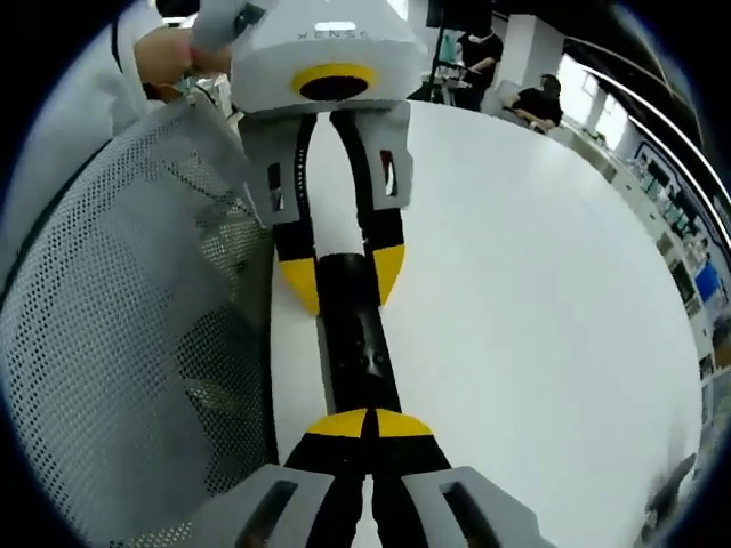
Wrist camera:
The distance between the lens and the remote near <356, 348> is 15.4 centimetres.
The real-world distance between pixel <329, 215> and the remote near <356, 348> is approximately 14.4 centimetres.
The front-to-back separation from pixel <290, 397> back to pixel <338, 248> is 6.8 centimetres.
